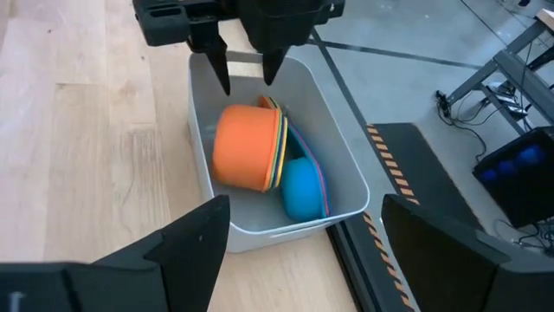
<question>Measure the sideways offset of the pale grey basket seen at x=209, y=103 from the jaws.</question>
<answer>left 0.090m</answer>
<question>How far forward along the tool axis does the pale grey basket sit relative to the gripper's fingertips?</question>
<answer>0.231m</answer>
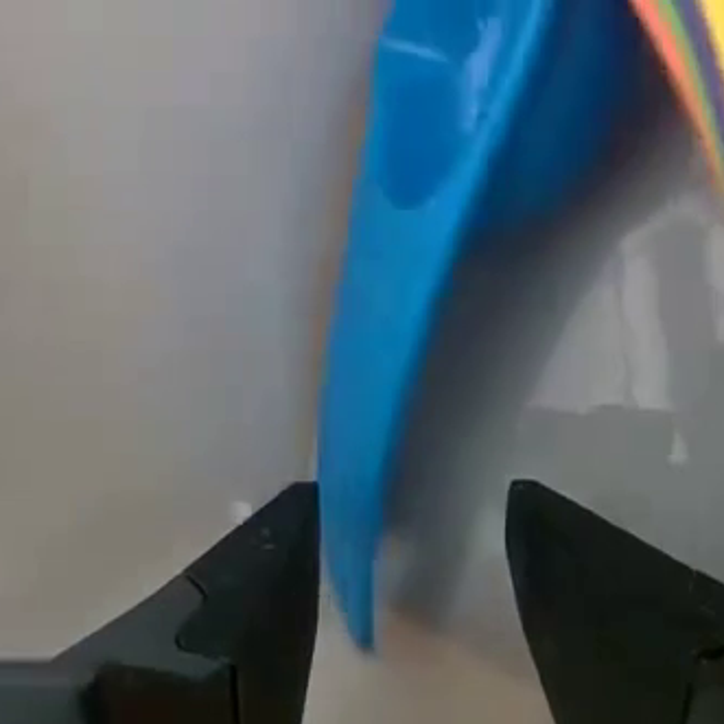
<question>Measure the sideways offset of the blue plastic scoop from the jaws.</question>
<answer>right 0.006m</answer>
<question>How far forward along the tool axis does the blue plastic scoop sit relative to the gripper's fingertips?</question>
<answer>0.012m</answer>
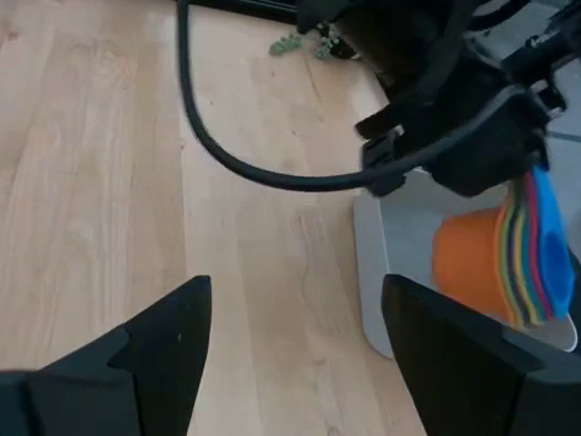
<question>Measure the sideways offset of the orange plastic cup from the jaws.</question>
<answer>right 0.145m</answer>
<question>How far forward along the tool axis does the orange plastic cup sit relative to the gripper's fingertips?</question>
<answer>0.170m</answer>
